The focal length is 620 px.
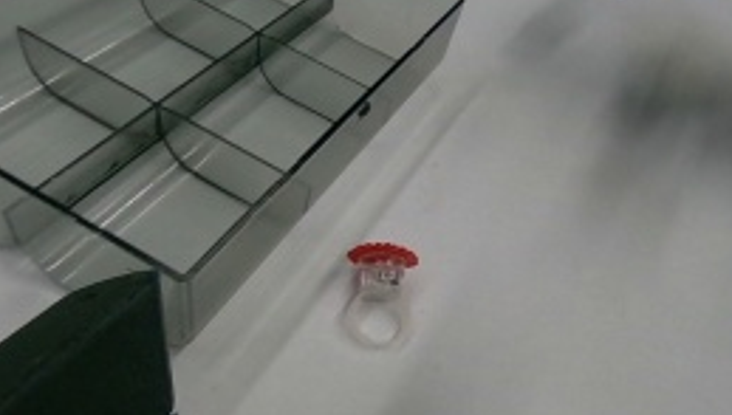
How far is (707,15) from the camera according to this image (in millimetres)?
411

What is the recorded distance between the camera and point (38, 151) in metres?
0.23

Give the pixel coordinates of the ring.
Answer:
(380, 286)

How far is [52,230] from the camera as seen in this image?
16.9cm

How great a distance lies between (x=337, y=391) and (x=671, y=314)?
14.0 centimetres

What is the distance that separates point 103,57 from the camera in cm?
26.6

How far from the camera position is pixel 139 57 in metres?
0.27

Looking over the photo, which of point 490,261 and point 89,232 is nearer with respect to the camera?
point 89,232

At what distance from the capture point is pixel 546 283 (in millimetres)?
235

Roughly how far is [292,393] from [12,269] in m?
0.10

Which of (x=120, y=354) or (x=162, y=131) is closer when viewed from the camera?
(x=120, y=354)

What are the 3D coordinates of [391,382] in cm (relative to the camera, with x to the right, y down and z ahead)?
(0.8, 5.7, 19.6)

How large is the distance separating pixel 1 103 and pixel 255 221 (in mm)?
125

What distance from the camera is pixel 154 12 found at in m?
0.28

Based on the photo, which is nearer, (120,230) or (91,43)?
(120,230)

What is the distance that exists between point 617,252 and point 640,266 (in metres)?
0.01

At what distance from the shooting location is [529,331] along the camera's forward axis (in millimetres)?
218

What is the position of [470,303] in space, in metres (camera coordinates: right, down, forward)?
(0.039, 0.035, 0.222)
